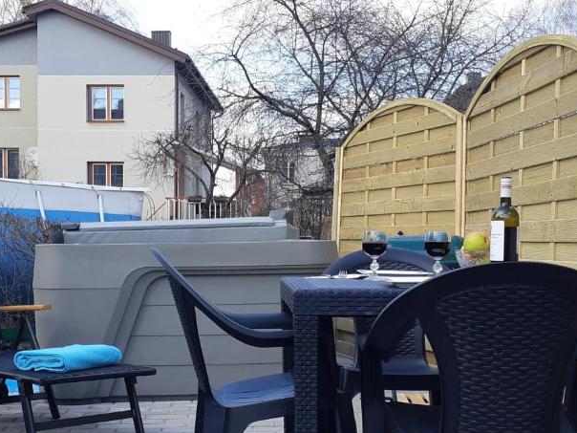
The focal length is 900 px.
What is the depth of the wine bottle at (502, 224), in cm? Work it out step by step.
Edge pixels: (506, 176), (503, 261)
Physical size ≈ 26.3 cm
Size in the image = √((506 - 503)² + (261 - 176)²) = 85 px
Depth = focal length × physical size / size in the image = 900 × 26.3 / 85 = 278.5 cm
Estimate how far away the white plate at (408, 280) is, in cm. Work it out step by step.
Edge pixels: (380, 278), (430, 277)
Physical size ≈ 16.1 cm
Size in the image = √((430 - 380)² + (278 - 277)²) = 50 px
Depth = focal length × physical size / size in the image = 900 × 16.1 / 50 = 289.8 cm
